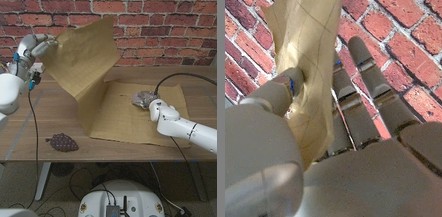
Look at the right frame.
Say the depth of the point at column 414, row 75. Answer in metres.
About 0.560 metres.

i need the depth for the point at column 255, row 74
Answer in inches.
The depth is 27.2 inches.

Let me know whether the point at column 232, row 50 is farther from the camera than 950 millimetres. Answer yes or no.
no

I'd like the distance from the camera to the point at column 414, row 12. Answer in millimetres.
The camera is 524 millimetres from the point at column 414, row 12.

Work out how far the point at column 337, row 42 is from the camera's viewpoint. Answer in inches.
The point at column 337, row 42 sits about 23.0 inches away.

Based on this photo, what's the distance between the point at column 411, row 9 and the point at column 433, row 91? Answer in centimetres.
Close to 22.8 centimetres.

